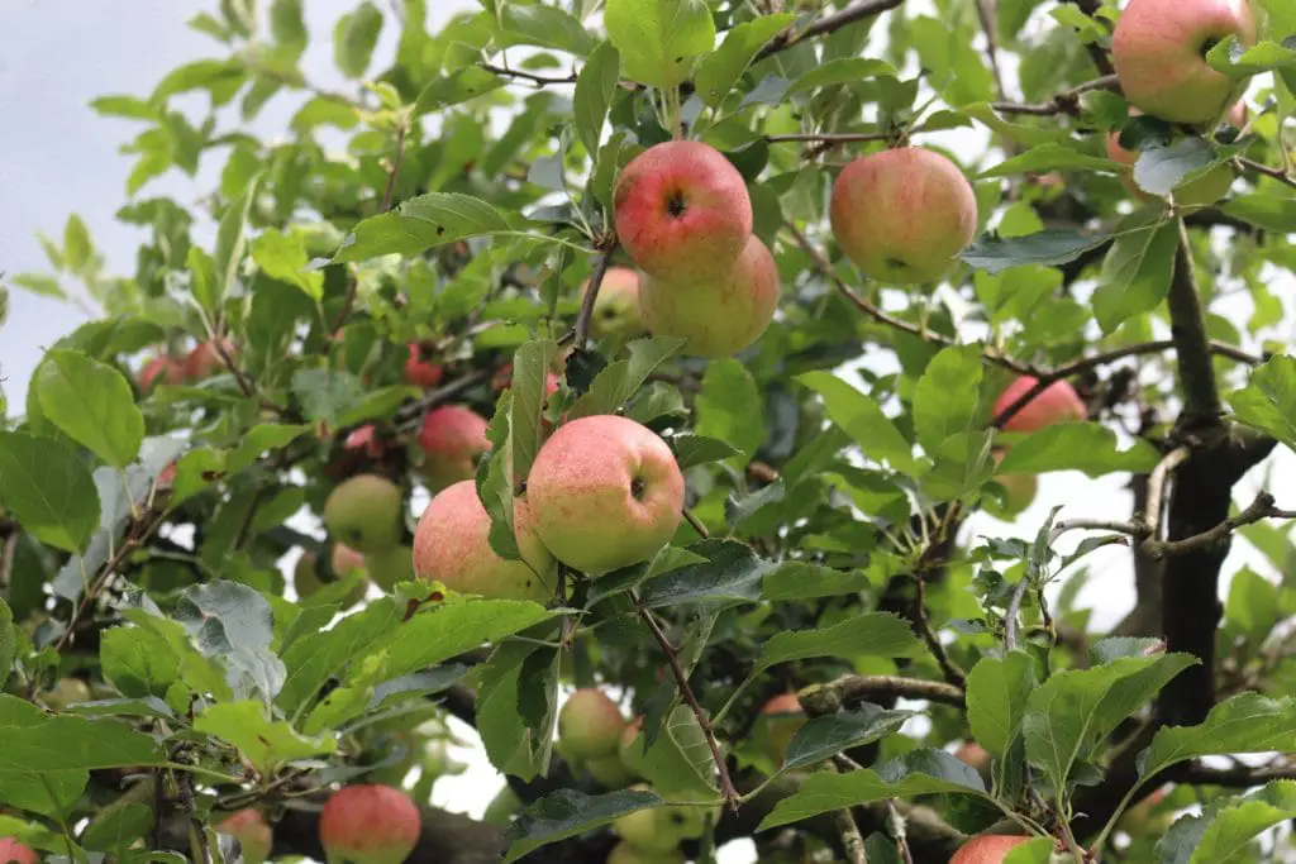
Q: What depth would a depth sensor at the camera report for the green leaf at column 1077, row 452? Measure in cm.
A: About 103.2cm
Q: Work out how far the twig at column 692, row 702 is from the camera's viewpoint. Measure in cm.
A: About 89.0cm
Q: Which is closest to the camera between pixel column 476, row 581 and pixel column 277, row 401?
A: Pixel column 476, row 581
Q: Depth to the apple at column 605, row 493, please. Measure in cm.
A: About 78.3cm
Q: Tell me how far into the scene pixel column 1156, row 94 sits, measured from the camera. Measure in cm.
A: About 95.0cm
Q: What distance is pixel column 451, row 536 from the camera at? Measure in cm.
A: About 84.7cm
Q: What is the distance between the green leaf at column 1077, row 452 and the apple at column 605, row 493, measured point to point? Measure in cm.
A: About 34.7cm
